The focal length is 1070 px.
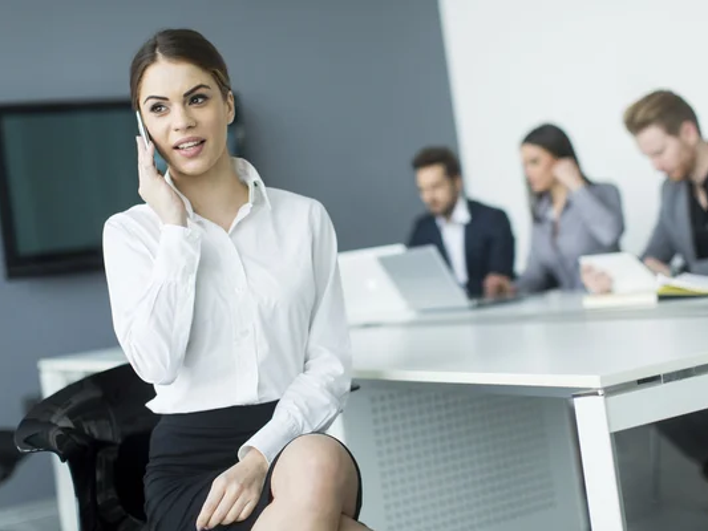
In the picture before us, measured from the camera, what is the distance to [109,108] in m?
5.08

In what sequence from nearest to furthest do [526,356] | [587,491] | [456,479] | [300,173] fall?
[587,491], [526,356], [456,479], [300,173]

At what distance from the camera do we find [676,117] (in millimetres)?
5060

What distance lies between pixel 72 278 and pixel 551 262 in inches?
94.9

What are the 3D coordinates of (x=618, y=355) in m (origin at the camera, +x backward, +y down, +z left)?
(-1.96, 0.16, -0.49)

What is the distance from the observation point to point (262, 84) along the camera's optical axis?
5.78m

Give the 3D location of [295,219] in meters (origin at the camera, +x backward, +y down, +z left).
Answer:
(-2.09, -0.09, 0.11)

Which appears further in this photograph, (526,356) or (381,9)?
(381,9)

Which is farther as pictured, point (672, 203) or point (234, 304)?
point (672, 203)

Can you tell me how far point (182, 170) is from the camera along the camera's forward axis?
201 centimetres

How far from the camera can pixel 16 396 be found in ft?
16.2

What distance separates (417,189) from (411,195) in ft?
0.20

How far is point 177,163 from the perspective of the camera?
2.01 metres

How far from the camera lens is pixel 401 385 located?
7.52 feet

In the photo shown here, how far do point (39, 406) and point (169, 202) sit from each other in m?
0.58

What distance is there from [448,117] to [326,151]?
3.05 feet

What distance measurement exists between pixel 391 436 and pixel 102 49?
3.32 metres

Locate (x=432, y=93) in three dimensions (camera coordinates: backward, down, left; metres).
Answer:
(-6.41, -1.03, -0.47)

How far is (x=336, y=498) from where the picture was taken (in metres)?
1.67

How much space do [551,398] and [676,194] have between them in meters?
2.18

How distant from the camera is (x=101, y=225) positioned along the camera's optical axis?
510cm

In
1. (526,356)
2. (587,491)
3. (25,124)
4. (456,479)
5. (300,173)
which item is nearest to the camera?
(587,491)
